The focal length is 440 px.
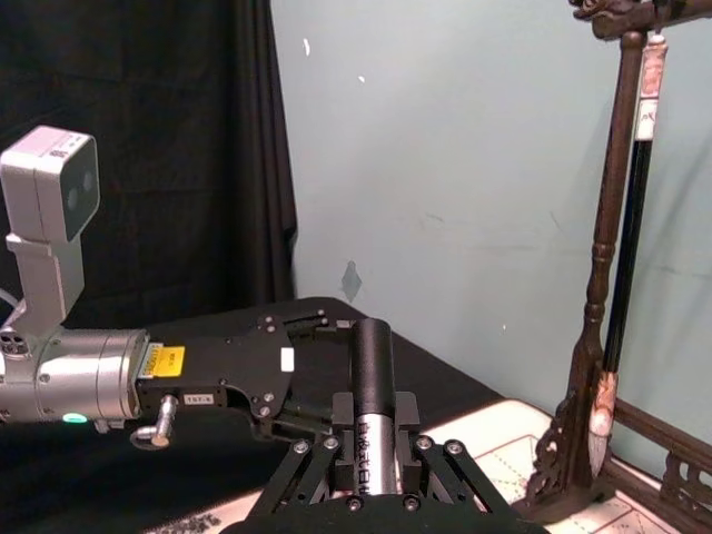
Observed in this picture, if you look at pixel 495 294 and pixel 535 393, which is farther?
pixel 495 294

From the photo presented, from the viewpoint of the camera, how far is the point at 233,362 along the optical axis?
0.281 m

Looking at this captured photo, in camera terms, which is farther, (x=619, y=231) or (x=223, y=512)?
(x=223, y=512)

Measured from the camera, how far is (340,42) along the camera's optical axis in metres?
0.680

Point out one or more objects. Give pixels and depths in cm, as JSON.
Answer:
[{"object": "marker", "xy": [372, 405], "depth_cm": 15.8}]

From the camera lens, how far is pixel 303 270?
36.73 inches

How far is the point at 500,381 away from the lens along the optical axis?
495 millimetres

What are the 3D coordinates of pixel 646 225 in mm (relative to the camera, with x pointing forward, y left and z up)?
(340, -230, 33)

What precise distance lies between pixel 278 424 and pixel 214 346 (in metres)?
0.070

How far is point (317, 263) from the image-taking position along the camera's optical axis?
0.868 metres

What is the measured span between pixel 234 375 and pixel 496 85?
380mm

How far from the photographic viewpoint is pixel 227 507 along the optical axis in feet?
1.095

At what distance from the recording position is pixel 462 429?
1.381ft

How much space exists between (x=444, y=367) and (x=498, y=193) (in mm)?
225

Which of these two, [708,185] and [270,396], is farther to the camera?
[708,185]

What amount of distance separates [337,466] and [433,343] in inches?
18.38

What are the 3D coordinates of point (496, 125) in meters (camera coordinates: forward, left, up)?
(0.455, -0.150, 0.148)

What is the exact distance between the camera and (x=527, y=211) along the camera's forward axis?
1.433ft
